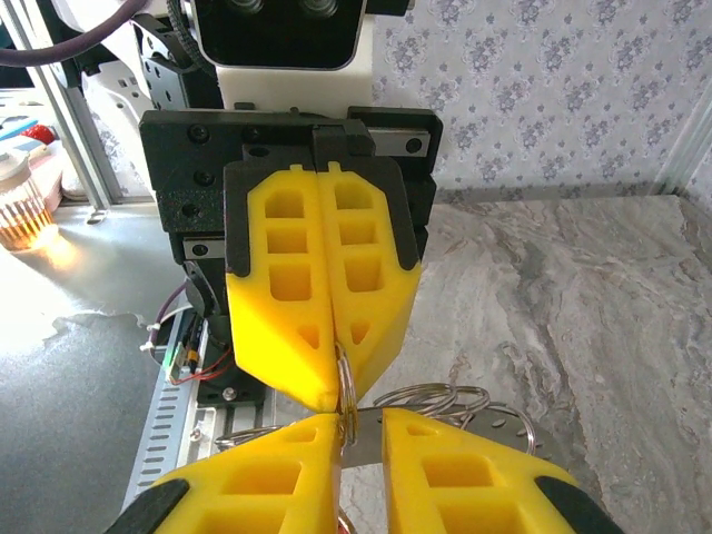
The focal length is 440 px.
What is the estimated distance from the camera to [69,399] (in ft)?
1.498

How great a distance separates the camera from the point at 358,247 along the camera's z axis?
0.116 meters

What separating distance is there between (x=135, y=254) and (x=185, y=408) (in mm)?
284

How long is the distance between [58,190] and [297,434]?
0.813m

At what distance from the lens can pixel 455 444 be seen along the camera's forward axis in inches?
2.92

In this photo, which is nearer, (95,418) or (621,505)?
(621,505)

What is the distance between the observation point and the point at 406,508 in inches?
2.28

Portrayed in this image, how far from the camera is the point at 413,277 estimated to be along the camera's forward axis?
114 millimetres

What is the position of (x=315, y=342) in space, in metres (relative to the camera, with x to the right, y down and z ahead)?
(-0.010, 0.018, 0.103)

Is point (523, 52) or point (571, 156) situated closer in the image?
point (523, 52)

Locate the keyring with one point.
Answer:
[347,384]

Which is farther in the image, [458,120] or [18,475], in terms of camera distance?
[458,120]

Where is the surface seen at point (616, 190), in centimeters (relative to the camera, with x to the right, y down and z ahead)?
(50.5, -15.0, 84.0)

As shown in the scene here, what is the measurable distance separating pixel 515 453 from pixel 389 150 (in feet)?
0.380

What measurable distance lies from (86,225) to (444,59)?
0.608 meters

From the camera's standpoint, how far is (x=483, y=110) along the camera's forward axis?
700mm

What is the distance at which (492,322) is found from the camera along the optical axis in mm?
549

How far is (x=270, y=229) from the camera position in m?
0.114
